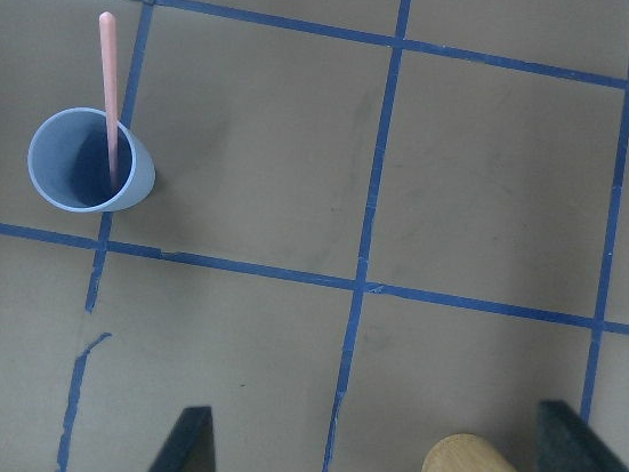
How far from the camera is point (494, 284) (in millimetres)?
506

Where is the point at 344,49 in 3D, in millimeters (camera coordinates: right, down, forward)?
(28, -178, 504)

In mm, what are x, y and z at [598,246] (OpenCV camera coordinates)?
(276, 10, 507)

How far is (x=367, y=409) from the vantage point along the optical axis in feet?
1.652

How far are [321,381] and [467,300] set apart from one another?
159 millimetres

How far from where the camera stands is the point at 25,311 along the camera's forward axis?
50.0cm

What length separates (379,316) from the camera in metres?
0.504

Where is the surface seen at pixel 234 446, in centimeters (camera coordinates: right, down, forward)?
(-7.4, 19.5, 50.2)

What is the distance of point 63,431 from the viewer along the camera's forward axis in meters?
0.500

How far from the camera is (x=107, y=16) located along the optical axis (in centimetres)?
30.7

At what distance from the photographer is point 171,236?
0.502 metres

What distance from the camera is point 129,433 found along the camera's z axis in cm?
50.1

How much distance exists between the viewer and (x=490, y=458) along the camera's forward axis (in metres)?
0.444

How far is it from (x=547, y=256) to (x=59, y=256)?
1.511ft

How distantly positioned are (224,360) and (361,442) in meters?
0.150

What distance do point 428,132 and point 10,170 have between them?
0.394 metres

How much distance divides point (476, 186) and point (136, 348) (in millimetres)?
355

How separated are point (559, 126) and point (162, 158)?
38.3 centimetres
